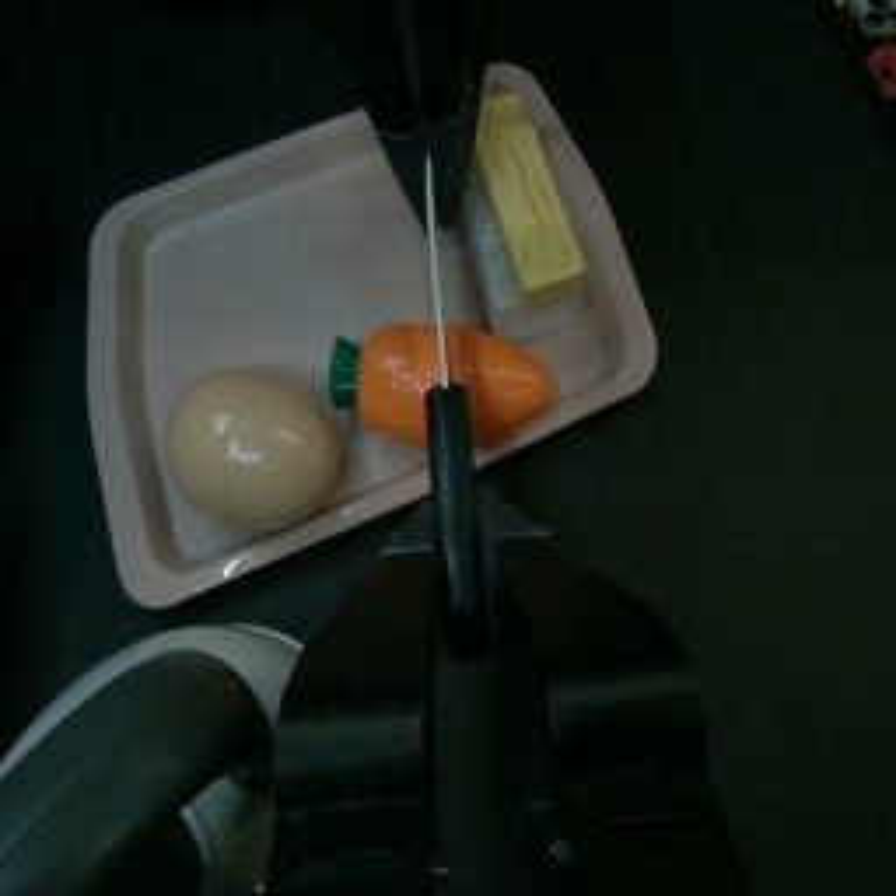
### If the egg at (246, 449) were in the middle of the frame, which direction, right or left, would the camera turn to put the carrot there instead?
Right

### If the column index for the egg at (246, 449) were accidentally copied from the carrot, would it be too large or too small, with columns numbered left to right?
Too large

